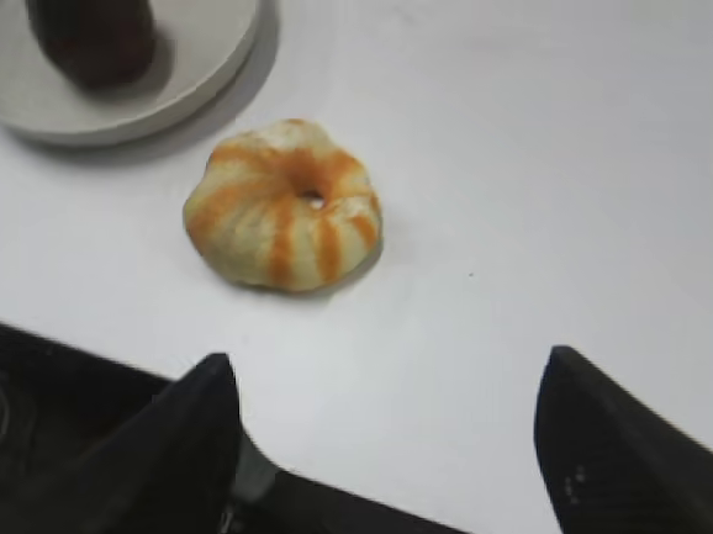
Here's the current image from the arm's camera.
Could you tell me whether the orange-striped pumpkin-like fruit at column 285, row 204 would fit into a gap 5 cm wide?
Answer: No
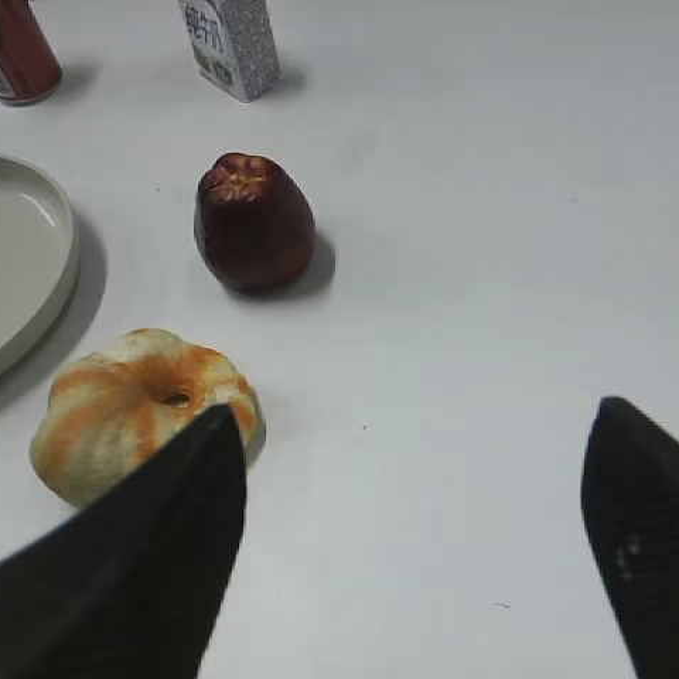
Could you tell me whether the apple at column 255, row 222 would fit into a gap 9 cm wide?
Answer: Yes
